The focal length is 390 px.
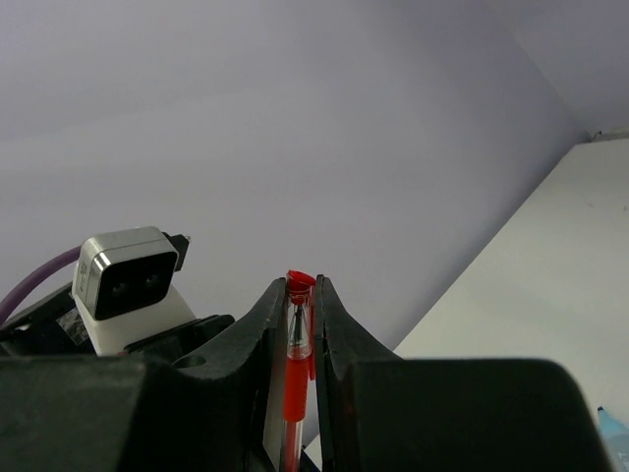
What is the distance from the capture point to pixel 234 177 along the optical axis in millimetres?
590

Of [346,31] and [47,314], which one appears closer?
[47,314]

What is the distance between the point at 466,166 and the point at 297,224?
29.7 centimetres

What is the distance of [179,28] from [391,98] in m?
0.328

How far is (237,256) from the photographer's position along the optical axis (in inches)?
24.01

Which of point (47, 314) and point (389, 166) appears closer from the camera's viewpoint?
point (47, 314)

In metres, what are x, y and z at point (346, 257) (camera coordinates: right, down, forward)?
(0.049, 0.030, 0.637)

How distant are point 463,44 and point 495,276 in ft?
1.202

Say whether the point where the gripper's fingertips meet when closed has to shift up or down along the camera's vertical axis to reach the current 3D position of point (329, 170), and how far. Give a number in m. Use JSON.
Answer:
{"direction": "up", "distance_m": 0.126}

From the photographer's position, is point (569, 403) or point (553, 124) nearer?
point (569, 403)

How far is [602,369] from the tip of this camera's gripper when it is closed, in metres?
0.350

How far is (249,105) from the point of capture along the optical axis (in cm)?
57.7

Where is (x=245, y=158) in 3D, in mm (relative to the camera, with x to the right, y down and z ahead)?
(-108, -121, 588)

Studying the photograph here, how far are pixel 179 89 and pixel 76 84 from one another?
0.138m

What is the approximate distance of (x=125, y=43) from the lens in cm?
53.7

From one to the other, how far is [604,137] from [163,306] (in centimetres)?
71.2

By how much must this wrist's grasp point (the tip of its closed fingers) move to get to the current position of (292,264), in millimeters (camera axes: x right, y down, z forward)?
(-33, 21, 476)

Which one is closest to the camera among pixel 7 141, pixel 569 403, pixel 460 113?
pixel 569 403

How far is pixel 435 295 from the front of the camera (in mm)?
670

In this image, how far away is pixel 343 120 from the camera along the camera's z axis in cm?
60.1

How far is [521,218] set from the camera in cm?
61.5

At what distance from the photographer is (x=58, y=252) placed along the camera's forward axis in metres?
0.563

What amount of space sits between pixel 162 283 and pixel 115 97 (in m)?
0.438

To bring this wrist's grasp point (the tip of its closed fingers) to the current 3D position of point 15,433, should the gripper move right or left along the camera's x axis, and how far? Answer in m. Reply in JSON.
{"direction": "left", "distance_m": 0.019}

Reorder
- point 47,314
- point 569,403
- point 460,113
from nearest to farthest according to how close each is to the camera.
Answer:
1. point 569,403
2. point 47,314
3. point 460,113

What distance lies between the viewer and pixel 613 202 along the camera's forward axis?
48.9cm

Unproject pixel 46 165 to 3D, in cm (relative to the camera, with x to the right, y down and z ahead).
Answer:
(-38.1, -10.3, 54.3)
